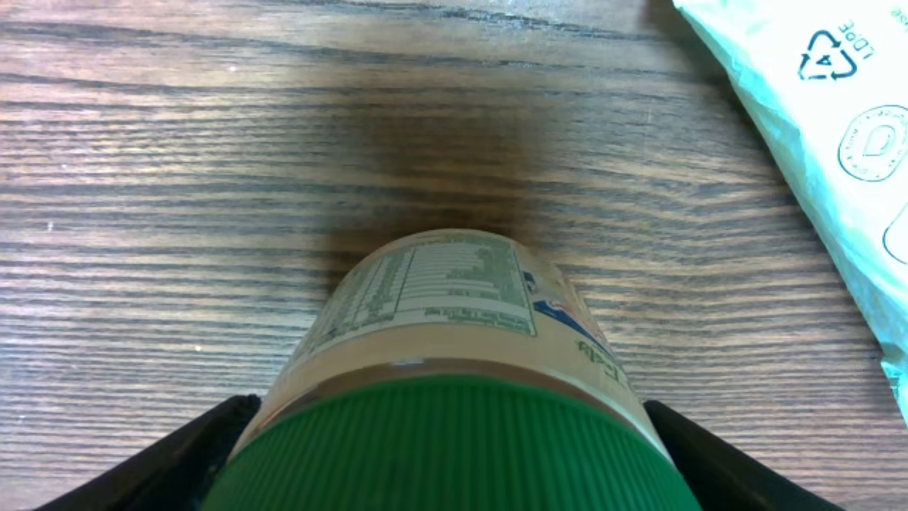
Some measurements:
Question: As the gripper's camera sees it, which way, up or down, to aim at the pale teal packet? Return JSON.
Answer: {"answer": "up"}

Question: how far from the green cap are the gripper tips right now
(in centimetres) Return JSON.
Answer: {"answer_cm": 4.6}

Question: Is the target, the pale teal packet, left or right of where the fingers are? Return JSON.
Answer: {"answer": "right"}

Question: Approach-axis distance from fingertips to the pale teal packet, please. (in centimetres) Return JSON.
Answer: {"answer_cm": 1.1}

